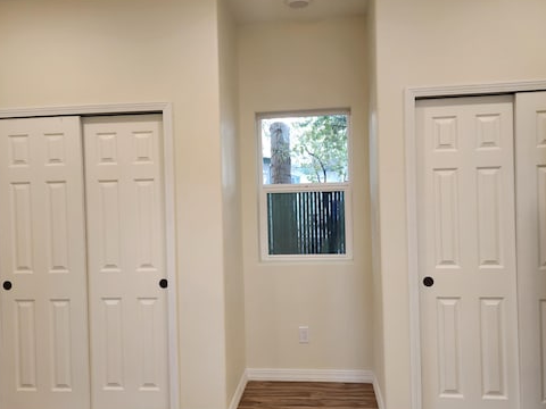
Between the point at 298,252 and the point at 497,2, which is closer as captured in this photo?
the point at 497,2

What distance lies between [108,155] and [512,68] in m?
2.53

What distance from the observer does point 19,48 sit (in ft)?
9.46

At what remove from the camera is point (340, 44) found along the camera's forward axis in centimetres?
343

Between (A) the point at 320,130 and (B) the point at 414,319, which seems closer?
(B) the point at 414,319

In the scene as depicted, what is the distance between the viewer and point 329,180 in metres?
3.56

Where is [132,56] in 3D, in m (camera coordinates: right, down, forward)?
(-0.91, -0.96, 2.84)

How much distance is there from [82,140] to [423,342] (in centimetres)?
252

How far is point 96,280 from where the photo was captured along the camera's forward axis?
9.56 feet

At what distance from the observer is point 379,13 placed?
2695 millimetres

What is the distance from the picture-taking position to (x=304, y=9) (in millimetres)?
3225

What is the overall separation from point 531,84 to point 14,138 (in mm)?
3229

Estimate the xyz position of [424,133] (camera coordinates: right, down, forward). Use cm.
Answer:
(92, -43, 270)

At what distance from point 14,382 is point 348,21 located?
3.51 metres

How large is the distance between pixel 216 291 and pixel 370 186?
138cm

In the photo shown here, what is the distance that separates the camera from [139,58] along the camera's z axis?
2.83 m

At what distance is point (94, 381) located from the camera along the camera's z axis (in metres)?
2.92

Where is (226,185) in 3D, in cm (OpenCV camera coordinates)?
(-31, -13, 298)

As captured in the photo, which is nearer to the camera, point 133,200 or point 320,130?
point 133,200

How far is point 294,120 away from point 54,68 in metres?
1.78

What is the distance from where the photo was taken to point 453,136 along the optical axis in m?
2.67
